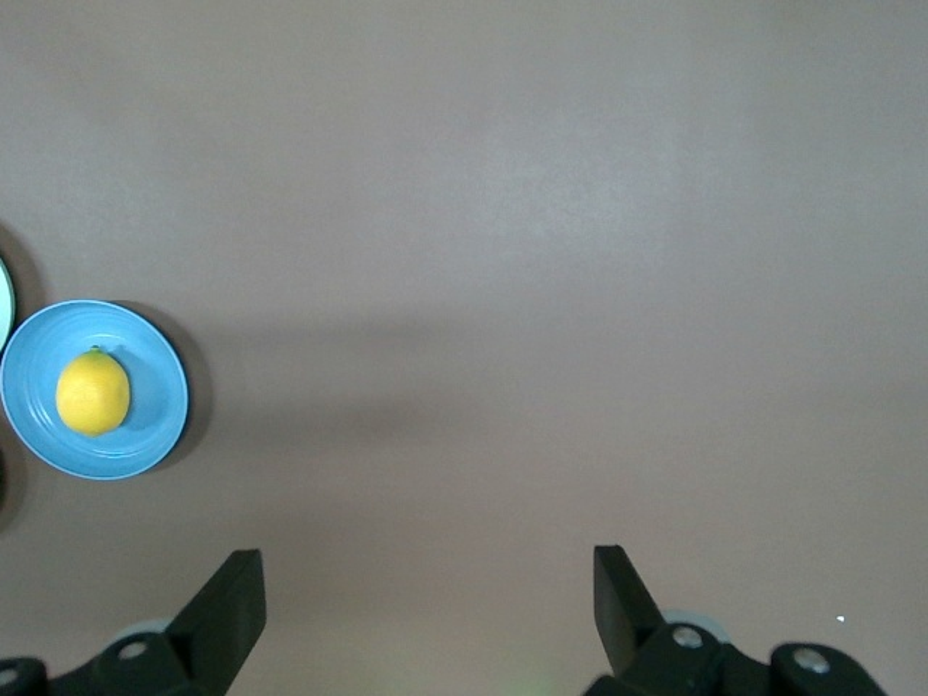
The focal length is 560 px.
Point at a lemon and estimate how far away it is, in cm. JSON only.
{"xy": [92, 395], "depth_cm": 55.7}
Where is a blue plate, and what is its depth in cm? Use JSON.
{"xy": [65, 329], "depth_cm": 59.2}
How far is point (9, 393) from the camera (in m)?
0.592
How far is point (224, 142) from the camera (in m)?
0.573
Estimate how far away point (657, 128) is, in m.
0.570
